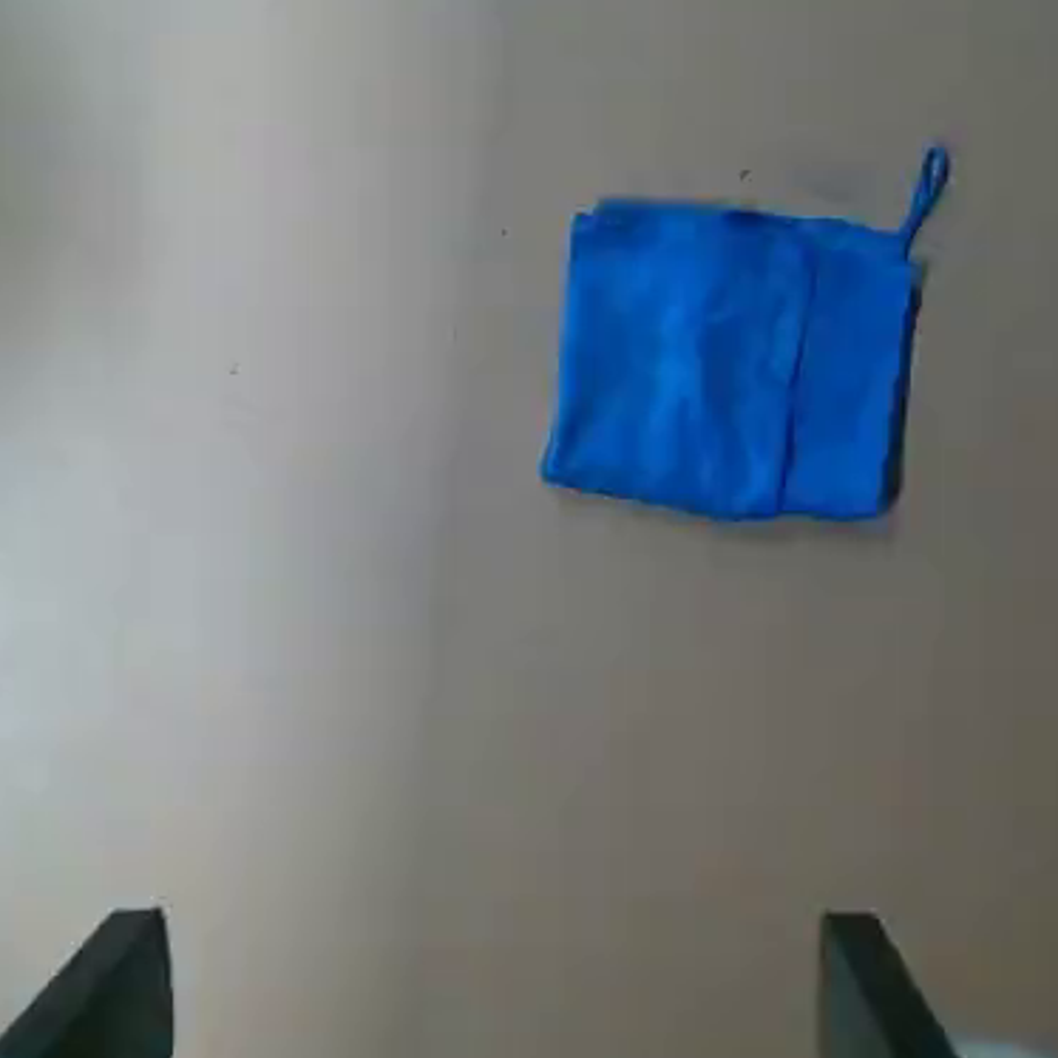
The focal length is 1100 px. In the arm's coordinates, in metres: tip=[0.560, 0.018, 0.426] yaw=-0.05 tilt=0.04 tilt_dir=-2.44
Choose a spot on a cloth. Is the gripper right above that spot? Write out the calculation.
Cloth: pixel (730, 364)
Spot straight below the gripper: (572, 527)
Gap right in the image ≈ 0.080 m
Gap up in the image ≈ 0.083 m
Image right, in the arm's axes = (cos(yaw), sin(yaw)) = (cos(-0.05), sin(-0.05)) = (0.999, -0.050)
Image up, in the arm's axes = (-sin(yaw), cos(yaw)) = (0.050, 0.999)
Move = gap right · image right + gap up · image up = 0.080 · (0.999, -0.050) + 0.083 · (0.050, 0.999) = (0.084, 0.079) m
New position = tip + move = (0.560, 0.018) + (0.084, 0.079) = (0.644, 0.097) m
Length of the move = √(0.084² + 0.079²) = 0.115 m
Lined up (within 0.02 m)? 0.115 ≥ 0.02, so no
